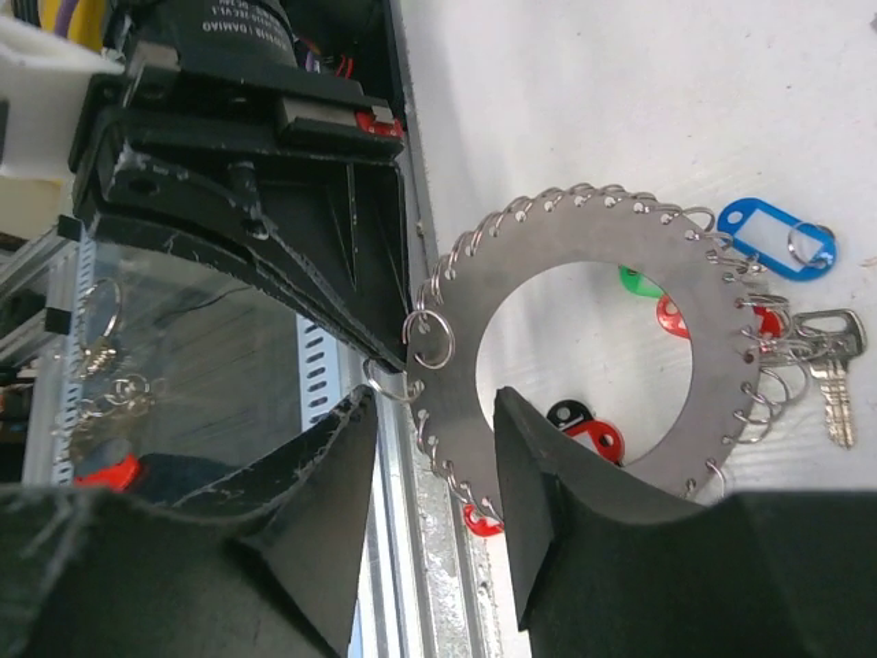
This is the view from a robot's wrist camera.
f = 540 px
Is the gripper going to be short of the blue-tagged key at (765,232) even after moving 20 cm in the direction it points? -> No.
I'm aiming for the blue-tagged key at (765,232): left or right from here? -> right
